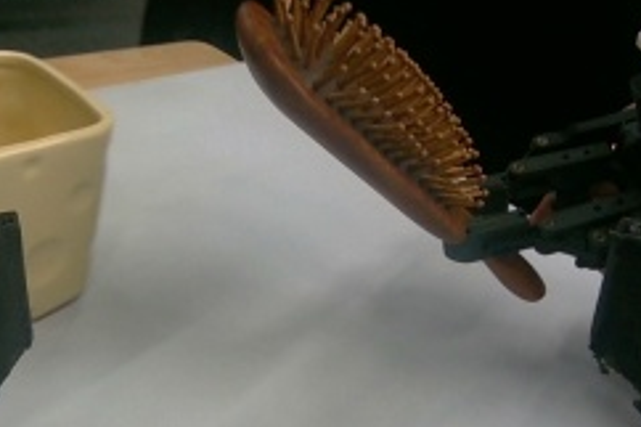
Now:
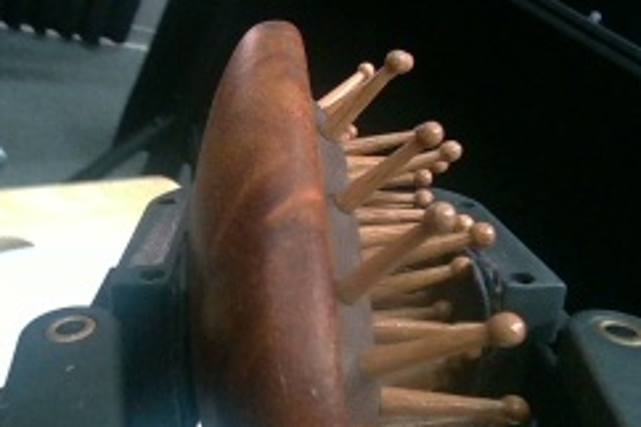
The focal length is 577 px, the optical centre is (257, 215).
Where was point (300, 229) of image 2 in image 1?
moved
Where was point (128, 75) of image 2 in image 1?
[137, 9]
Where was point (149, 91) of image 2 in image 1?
[162, 7]
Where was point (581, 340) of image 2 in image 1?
on the gripper
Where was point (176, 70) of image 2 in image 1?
out of view
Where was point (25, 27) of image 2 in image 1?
out of view
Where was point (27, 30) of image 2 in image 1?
out of view
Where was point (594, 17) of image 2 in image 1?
out of view
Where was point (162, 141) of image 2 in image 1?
hidden
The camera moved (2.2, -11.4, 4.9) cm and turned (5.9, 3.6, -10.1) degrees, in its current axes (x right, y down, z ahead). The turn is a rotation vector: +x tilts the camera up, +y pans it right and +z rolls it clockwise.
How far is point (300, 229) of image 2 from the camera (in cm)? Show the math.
Match in image 1: it moved, so can't triangulate
Depth by eye: about 6.9 cm
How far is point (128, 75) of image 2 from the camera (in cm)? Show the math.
Match in image 1: (137, 9)
Lens distortion: small
Corrected for the turn = (137, 9) rotated by (-5.9, -3.6, 10.1) degrees = (136, 51)
Disparity in y = 51 - 75 = -24 px
Pixels from centre = 51 - 215 = -164 px
Depth = (focal length * move down - pixels from centre * move ahead) / disparity = (577 * (-11.4) - (-164) * 4.9) / (-24) = (-6577.8 - (-803.6)) / (-24) = -5774.2 / (-24) = 240.6 cm
